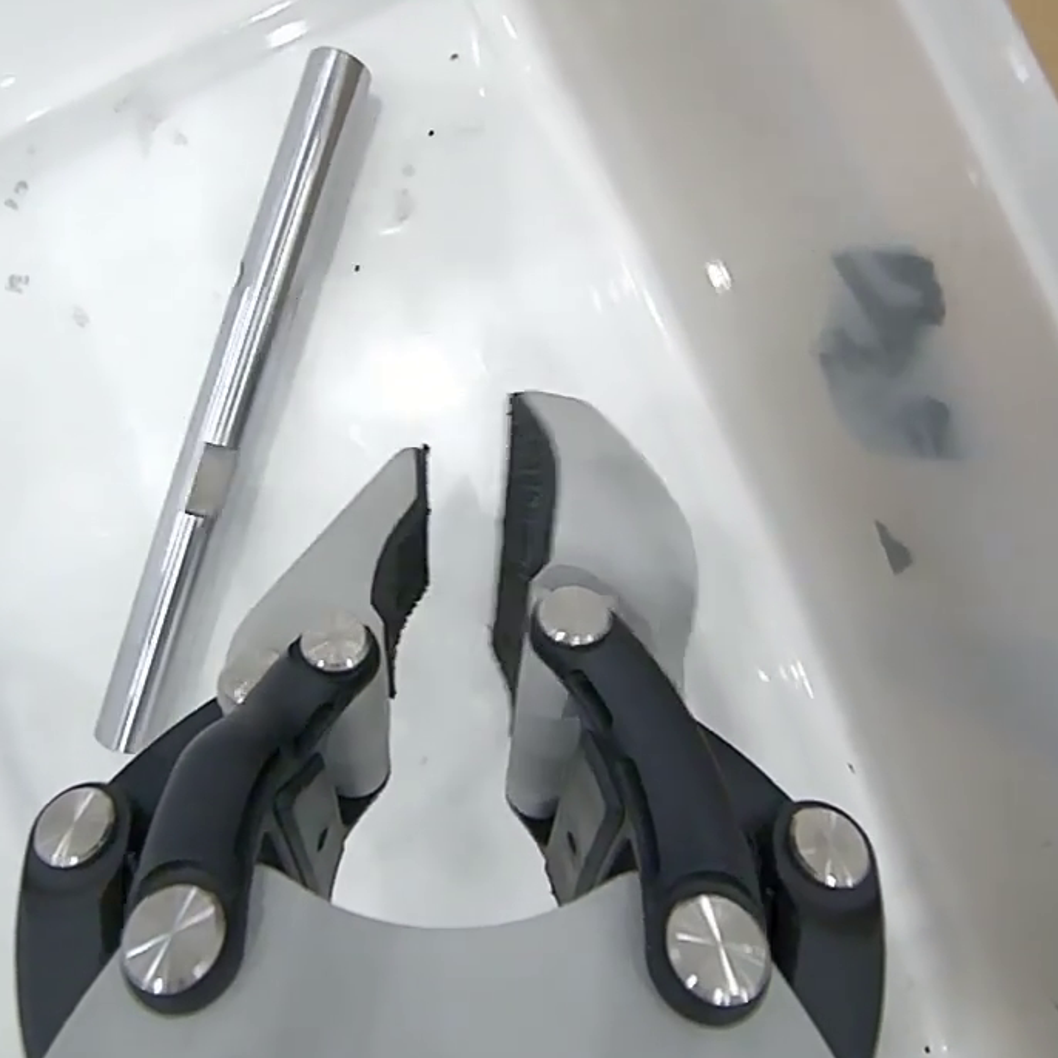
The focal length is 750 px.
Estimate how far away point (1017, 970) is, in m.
0.125
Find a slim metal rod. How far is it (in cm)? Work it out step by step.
Position in the image: (329, 88)
Endpoints: (114, 747), (342, 51)
Size in pixels = sqrt((342 - 114)**2 + (747 - 51)**2) = 732 px
True size ~ 16.1 cm
Distance = focal length * true size / size in pixels = 750 * 16.1 / 732 = 16.5 cm
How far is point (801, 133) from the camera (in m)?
0.089
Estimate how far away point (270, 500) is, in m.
0.164
